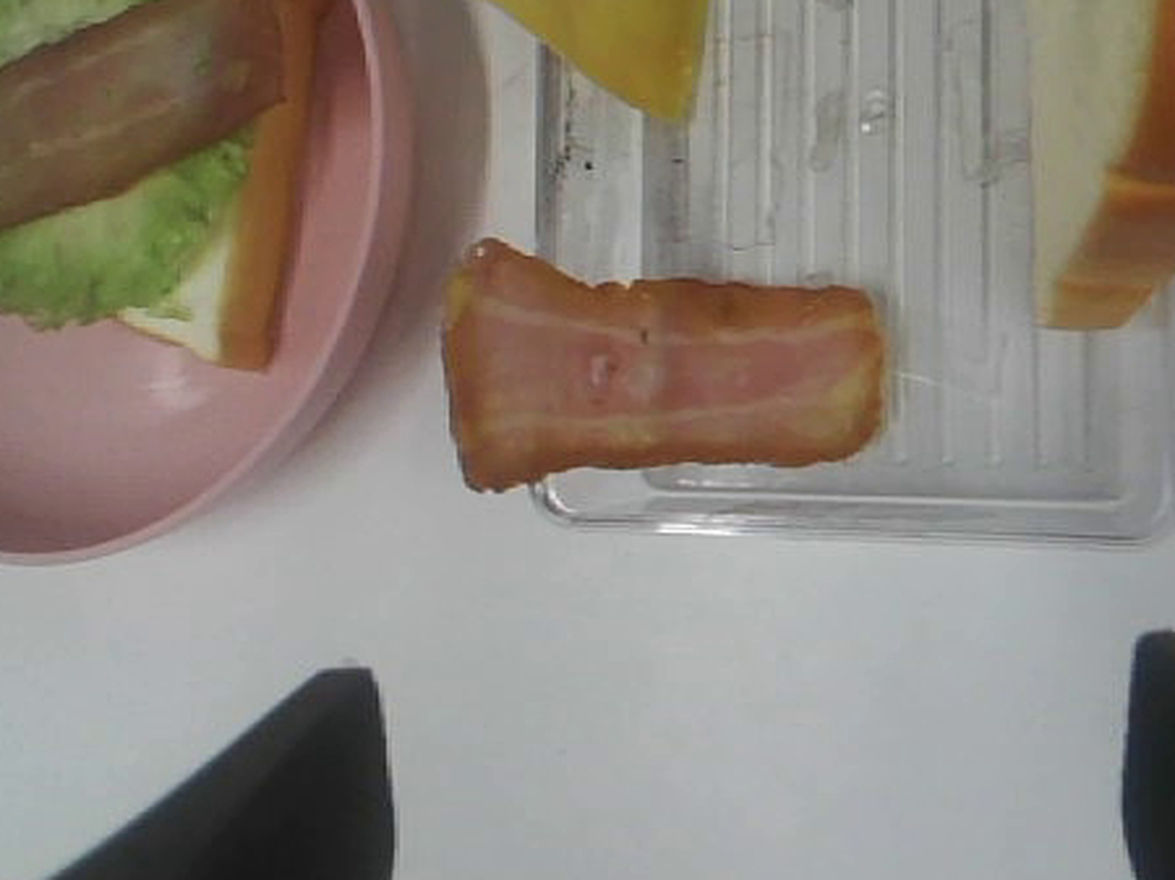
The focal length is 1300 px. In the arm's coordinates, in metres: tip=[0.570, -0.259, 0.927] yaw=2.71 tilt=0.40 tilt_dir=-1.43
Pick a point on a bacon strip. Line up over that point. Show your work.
Bacon strip: at (672, 372)
Where the gripper would land: (896, 512)
Error right in the picture ≈ -0.051 m
Error up in the picture ≈ 0.034 m
Picture right, in the arm's axes = (cos(yaw), sin(yaw)) = (cos(2.71), sin(2.71)) = (-0.908, 0.418)
Picture up, in the arm's axes = (-sin(yaw), cos(yaw)) = (-0.418, -0.908)
Move = error right × picture right + error up × picture up = -0.051 × (-0.908, 0.418) + 0.034 × (-0.418, -0.908) = (0.032, -0.052) m
Goal = tip + move = (0.570, -0.259) + (0.032, -0.052) = (0.602, -0.311) m
Length of the move = √(0.032² + (-0.052)²) = 0.061 m
Lined up to begin with (within 0.02 m)? 0.061 ≥ 0.02, so no
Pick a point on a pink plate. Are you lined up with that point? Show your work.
Pink plate: at (63, 445)
Where the gripper would land: (896, 512)
Error right in the picture ≈ -0.232 m
Error up in the picture ≈ 0.012 m
Picture right, in the arm's axes = (cos(yaw), sin(yaw)) = (cos(2.71), sin(2.71)) = (-0.908, 0.418)
Picture up, in the arm's axes = (-sin(yaw), cos(yaw)) = (-0.418, -0.908)
Move = error right × picture right + error up × picture up = -0.232 × (-0.908, 0.418) + 0.012 × (-0.418, -0.908) = (0.206, -0.108) m
Goal = tip + move = (0.570, -0.259) + (0.206, -0.108) = (0.776, -0.367) m
Length of the move = √(0.206² + (-0.108)²) = 0.233 m
Lined up (within 0.02 m)? 0.233 ≥ 0.02, so no
